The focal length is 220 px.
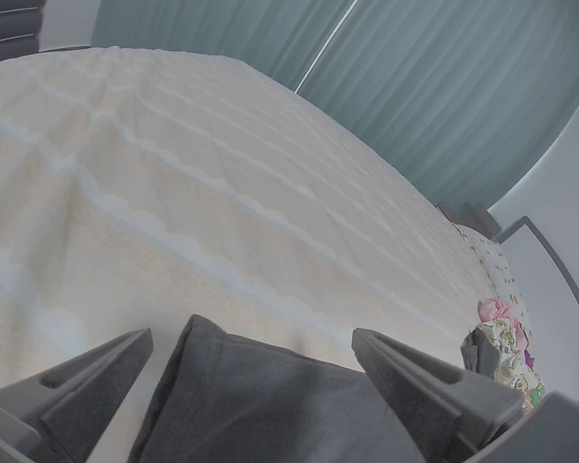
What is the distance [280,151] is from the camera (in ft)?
1.020

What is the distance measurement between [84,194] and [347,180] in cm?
39.6

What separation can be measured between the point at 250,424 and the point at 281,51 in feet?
4.810

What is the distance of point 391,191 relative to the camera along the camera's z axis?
24.03 inches

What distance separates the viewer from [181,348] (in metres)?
0.087

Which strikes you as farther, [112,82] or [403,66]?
[403,66]

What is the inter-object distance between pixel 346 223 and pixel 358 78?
48.18 inches

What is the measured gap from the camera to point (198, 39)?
98.9 centimetres

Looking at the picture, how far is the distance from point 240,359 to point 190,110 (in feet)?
0.963

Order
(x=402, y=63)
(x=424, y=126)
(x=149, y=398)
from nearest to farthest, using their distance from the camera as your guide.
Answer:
(x=149, y=398) → (x=402, y=63) → (x=424, y=126)

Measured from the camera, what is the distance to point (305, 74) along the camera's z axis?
110.3 cm

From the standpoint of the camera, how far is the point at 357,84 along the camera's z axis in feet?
3.634

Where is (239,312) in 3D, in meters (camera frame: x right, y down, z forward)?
(-0.028, 0.048, 0.122)

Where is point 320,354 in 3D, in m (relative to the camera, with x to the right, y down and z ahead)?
(0.023, 0.082, 0.137)

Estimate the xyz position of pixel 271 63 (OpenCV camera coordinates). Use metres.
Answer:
(-0.067, -0.977, 1.073)

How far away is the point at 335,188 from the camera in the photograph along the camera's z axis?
34.3 cm

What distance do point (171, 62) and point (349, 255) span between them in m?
0.517

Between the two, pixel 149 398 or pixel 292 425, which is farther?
pixel 292 425

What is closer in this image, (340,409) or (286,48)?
(340,409)

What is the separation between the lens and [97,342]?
0.067 metres

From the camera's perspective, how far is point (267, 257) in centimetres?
16.4

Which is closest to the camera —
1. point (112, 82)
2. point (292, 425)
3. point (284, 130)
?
point (292, 425)

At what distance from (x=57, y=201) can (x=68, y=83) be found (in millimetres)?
210
